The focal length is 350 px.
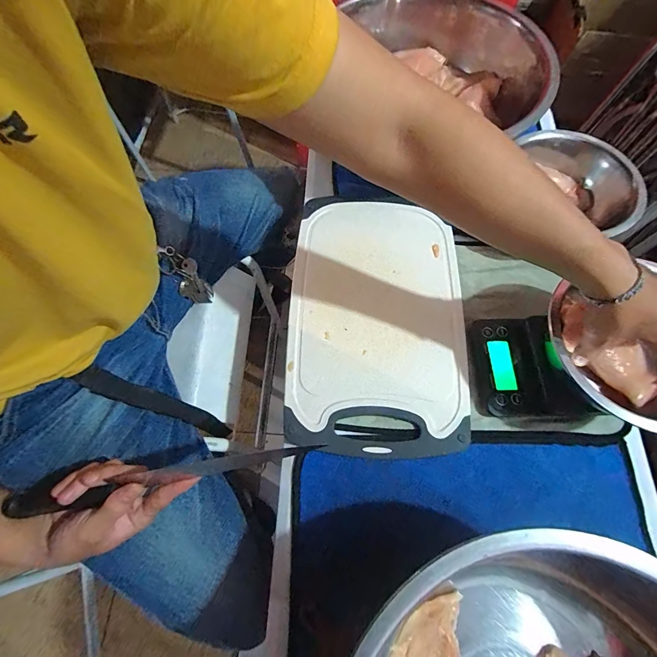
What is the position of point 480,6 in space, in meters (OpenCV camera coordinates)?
(0.247, -0.526, 0.563)

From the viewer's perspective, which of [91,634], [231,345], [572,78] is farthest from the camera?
[572,78]

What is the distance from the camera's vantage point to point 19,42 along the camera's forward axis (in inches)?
5.93

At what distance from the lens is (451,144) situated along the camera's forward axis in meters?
0.25

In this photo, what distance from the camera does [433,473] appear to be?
0.40 meters

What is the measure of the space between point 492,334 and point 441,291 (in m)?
0.09

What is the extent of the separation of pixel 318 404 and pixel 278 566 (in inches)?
6.95

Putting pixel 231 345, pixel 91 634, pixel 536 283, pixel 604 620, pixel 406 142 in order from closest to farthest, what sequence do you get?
pixel 406 142
pixel 604 620
pixel 536 283
pixel 231 345
pixel 91 634

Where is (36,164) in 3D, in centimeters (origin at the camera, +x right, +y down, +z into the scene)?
(-16.7, -9.4, 19.8)

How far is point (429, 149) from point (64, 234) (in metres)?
0.27

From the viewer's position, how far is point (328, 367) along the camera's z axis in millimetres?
450

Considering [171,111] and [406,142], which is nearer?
[406,142]

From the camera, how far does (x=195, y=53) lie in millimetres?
179

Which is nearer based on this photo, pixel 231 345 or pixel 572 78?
pixel 231 345

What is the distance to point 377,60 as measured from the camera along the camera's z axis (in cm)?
21.8

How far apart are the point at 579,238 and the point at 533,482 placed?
0.28 meters

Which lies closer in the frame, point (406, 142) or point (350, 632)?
point (406, 142)

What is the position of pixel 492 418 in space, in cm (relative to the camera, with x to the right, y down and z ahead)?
(20.2, 11.0, 42.4)

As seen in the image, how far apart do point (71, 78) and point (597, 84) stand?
1184 mm

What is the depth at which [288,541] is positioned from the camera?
1.242 feet

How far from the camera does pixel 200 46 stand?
17.5 cm

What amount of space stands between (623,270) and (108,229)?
418 millimetres

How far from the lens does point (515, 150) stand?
261 millimetres
